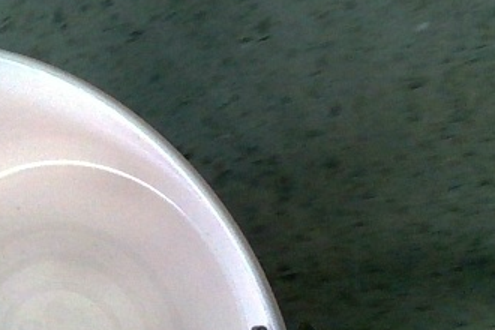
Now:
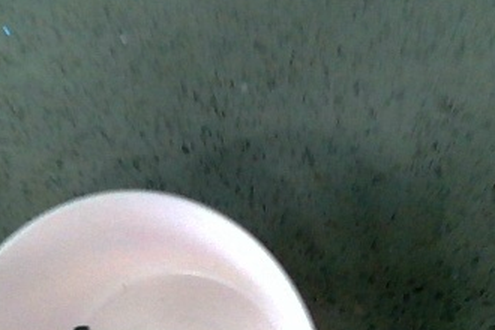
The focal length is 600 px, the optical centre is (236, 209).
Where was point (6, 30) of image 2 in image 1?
out of view
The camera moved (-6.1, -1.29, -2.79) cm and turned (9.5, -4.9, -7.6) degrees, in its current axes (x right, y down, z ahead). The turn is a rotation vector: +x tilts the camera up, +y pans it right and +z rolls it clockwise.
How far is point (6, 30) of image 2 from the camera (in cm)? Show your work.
Same point in image 1: out of view, so can't triangulate
Estimated depth ≈ 27.6 cm
